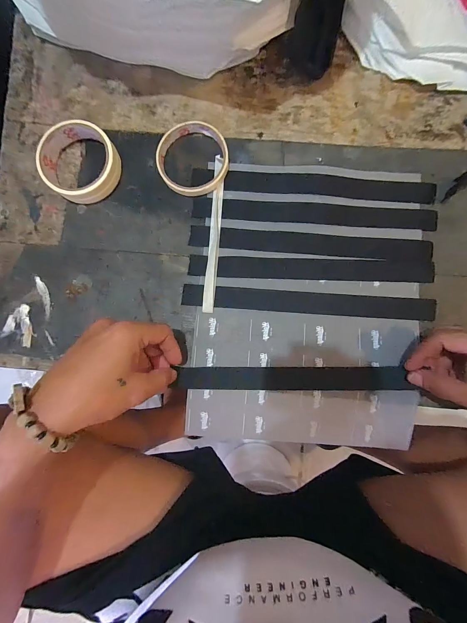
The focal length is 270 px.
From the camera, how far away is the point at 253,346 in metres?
0.317

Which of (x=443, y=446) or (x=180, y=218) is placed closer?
(x=180, y=218)

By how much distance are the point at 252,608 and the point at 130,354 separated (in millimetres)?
240

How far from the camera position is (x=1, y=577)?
0.228 metres

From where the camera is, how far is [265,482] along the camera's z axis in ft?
1.619

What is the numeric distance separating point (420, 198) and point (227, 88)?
10.79 inches

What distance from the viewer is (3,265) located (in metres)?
0.332

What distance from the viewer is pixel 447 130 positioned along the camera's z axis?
33.0cm

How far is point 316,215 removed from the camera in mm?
331

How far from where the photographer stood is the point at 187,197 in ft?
1.099

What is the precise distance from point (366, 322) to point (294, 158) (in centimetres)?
21.6

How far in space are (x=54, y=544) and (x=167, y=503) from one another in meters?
0.128

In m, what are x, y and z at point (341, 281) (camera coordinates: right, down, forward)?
(0.128, -0.036, 0.324)

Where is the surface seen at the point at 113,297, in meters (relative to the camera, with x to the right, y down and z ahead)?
(-0.145, -0.016, 0.330)

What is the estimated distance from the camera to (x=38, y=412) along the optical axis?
0.644 ft

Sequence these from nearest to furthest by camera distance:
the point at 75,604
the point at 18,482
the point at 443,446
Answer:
the point at 18,482, the point at 75,604, the point at 443,446

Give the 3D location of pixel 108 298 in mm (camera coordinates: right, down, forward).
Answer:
(-152, -15, 331)

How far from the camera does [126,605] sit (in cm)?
32.2

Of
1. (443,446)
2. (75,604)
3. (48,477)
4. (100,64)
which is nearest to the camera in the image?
(48,477)

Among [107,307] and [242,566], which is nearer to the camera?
[242,566]

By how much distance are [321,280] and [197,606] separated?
0.329 meters

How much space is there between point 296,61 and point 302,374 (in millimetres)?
386
